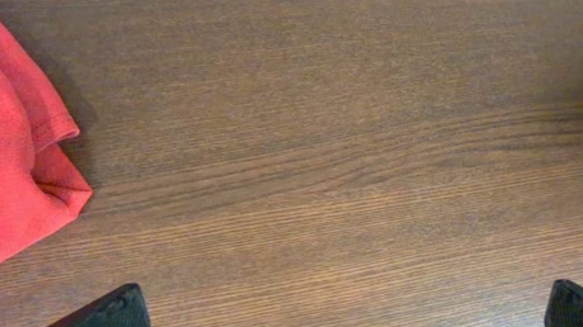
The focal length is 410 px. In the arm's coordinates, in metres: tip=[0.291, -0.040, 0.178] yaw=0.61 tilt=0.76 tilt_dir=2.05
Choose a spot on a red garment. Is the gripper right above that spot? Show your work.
Red garment: at (17, 192)
Where the gripper would land: (313, 292)
Gap right in the image ≈ -0.176 m
Gap up in the image ≈ 0.055 m
Image right, in the arm's axes = (cos(yaw), sin(yaw)) = (cos(0.61), sin(0.61)) = (0.820, 0.573)
Image up, in the arm's axes = (-sin(yaw), cos(yaw)) = (-0.573, 0.820)
Move = gap right * image right + gap up * image up = -0.176 * (0.820, 0.573) + 0.055 * (-0.573, 0.820) = (-0.176, -0.056) m
New position = tip + move = (0.291, -0.040) + (-0.176, -0.056) = (0.115, -0.096) m
Length of the move = sqrt((-0.176)^2 + (-0.056)^2) = 0.185 m
Lined up (within 0.02 m)? 0.185 >= 0.02, so no
